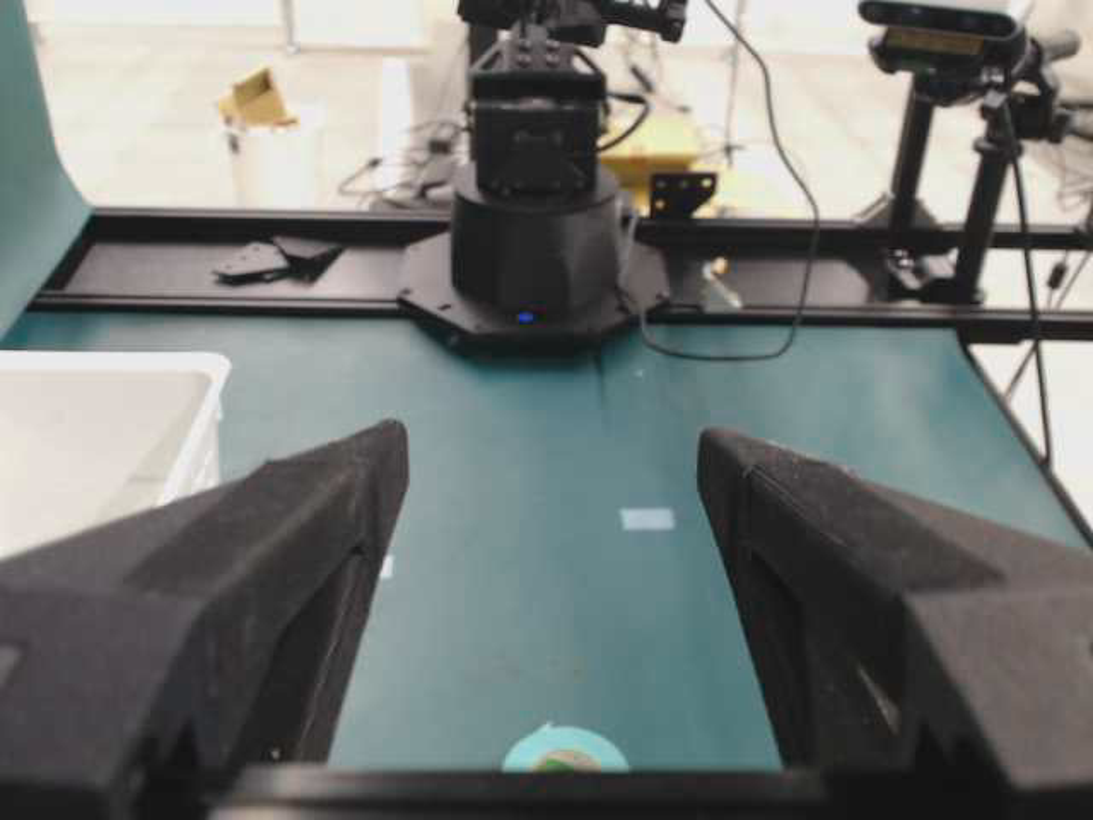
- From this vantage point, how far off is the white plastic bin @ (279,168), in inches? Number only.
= 132.2
